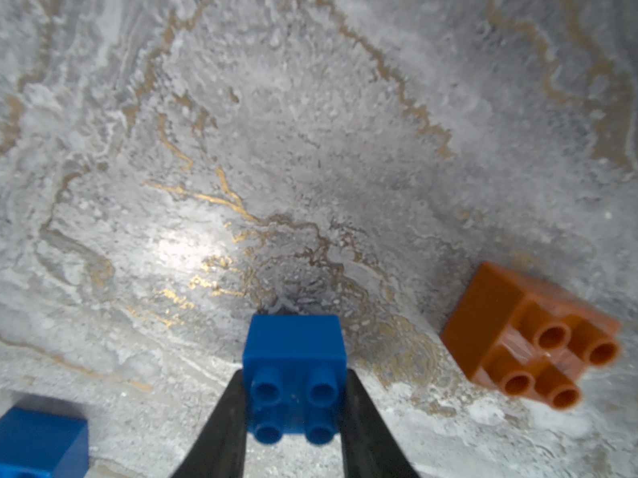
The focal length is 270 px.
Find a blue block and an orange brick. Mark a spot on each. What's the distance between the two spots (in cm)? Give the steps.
Blue block: at (294, 358), depth ≈ 7.8 cm
Orange brick: at (524, 336), depth ≈ 7.6 cm
Offset in the image plane ≈ 6.5 cm
Depth offset = 7.8 − 7.6 = 0.2 cm
Total distance = √(offset in the image plane² + depth offset²) = √(6.5² + 0.2²) = 6.5 cm
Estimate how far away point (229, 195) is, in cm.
8.5
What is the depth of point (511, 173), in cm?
8.3
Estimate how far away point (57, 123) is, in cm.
7.8
